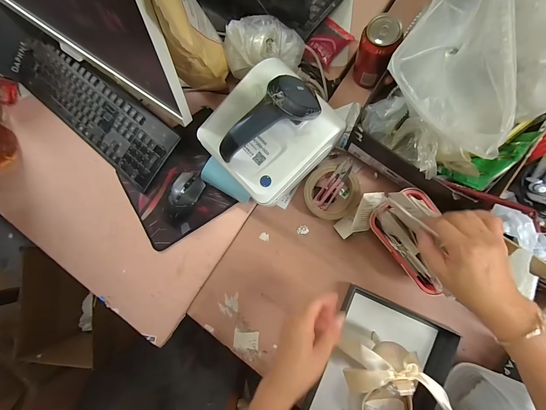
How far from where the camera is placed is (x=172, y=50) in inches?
12.80

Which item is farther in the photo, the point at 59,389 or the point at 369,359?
the point at 59,389

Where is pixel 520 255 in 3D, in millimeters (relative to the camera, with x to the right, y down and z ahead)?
(331, 68, 334)

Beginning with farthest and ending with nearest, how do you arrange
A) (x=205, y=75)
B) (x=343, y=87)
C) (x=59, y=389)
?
(x=59, y=389)
(x=343, y=87)
(x=205, y=75)

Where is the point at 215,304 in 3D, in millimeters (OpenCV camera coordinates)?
(-118, 203, 507)

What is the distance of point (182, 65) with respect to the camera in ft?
1.35

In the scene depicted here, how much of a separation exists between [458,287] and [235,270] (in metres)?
0.37

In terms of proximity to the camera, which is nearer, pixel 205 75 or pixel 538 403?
pixel 538 403

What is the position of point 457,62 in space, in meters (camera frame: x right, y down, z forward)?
(0.219, -0.168, 0.296)

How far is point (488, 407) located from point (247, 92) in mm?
598

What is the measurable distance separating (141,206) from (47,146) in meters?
0.28

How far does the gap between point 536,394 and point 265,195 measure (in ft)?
1.25

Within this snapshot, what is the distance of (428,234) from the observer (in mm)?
322

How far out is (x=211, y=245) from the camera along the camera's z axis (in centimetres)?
51.7

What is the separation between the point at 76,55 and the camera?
475 millimetres

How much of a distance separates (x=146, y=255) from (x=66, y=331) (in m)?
0.85

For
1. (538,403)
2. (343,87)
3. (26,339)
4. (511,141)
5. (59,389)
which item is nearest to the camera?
(538,403)

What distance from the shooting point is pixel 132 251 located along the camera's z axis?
1.770 feet

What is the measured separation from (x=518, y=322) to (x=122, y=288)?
2.133 feet

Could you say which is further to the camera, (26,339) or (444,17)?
(26,339)

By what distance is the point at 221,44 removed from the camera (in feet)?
1.53

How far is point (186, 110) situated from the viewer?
1.328 feet

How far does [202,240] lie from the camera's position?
0.52 metres
